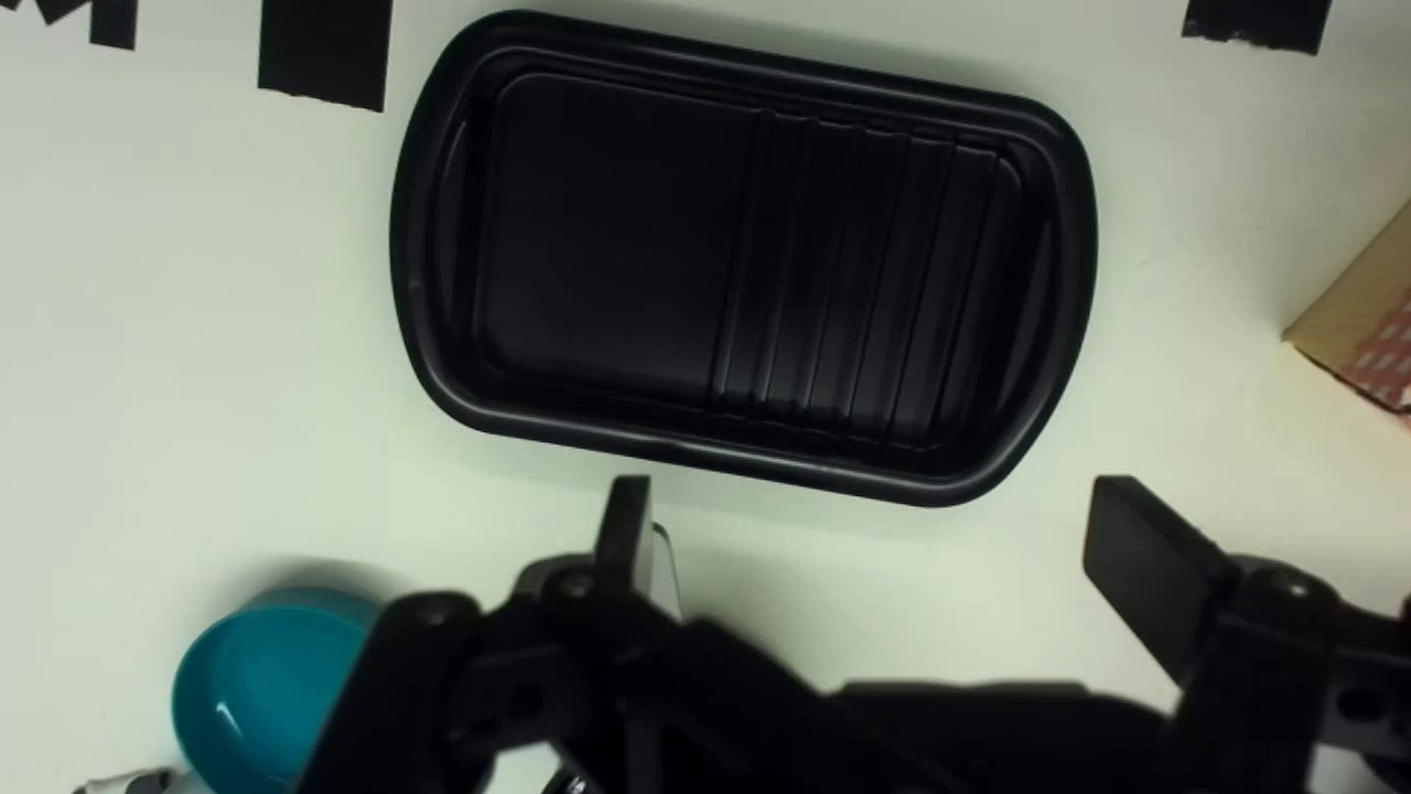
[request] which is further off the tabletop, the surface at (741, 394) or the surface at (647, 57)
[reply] the surface at (647, 57)
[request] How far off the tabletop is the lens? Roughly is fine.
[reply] about 33 centimeters
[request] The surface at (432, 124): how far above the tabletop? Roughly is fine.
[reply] about 3 centimeters
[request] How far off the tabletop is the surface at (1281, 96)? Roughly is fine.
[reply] about 0 centimeters
